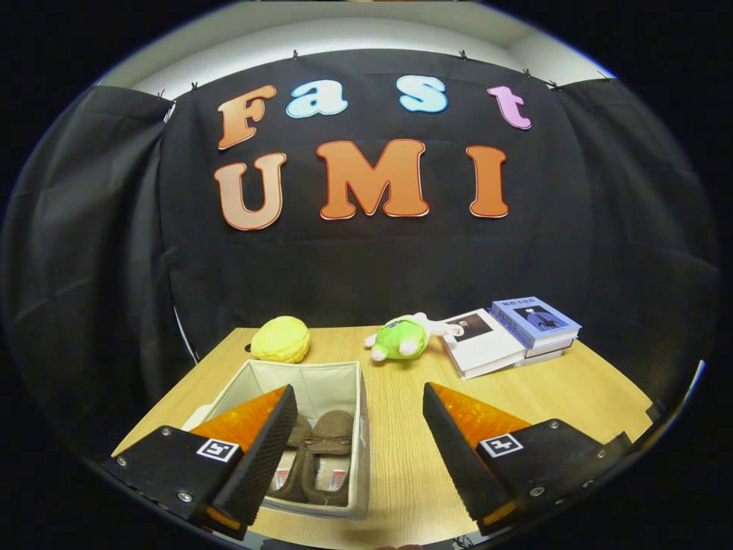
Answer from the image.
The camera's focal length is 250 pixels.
- I need the actual distance from the yellow round plush seen at column 281, row 338 to pixel column 174, row 249, not the on-screen one.
- 708 millimeters.
- If I'm looking through this camera, how far away is pixel column 374, row 114?
- 697 millimeters.
- Along the viewing direction, how far away is the yellow round plush seen at column 281, row 338?
- 557 millimeters.
